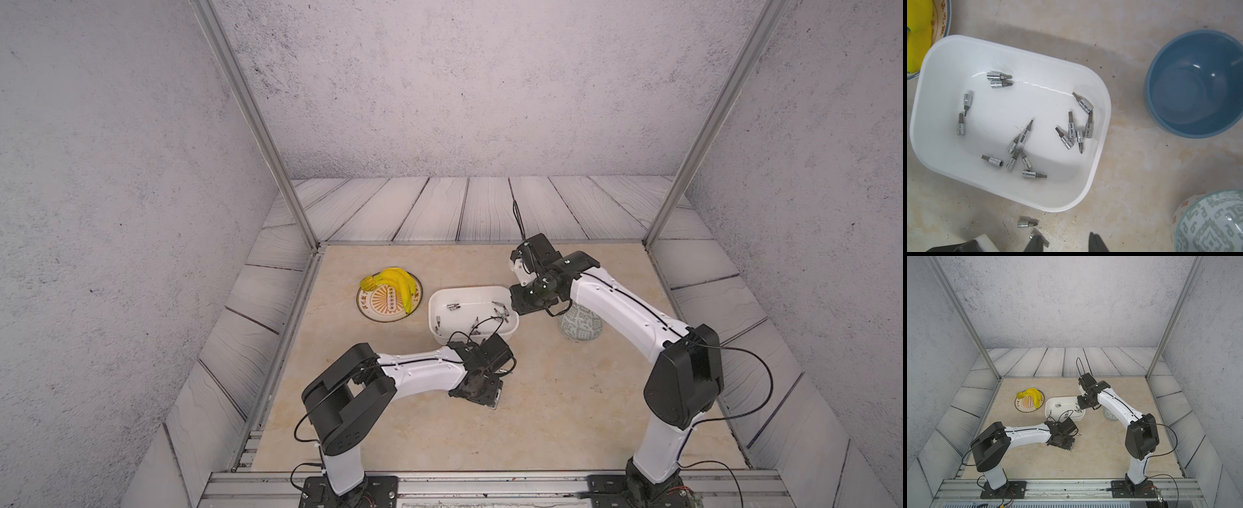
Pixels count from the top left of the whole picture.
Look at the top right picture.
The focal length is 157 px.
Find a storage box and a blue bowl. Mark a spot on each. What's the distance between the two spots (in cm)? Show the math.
Storage box: pixel (995, 113), depth ~ 25.8 cm
Blue bowl: pixel (1237, 72), depth ~ 18.5 cm
Difference in the image plane ~ 32.1 cm
Depth difference = 25.8 - 18.5 = 7.3 cm
Straight-line distance = sqrt(difference in the image plane**2 + depth difference**2) = sqrt(32.1**2 + 7.3**2) = 32.9 cm
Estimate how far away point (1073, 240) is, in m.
0.250
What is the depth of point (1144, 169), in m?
0.232
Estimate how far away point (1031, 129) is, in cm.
25.2
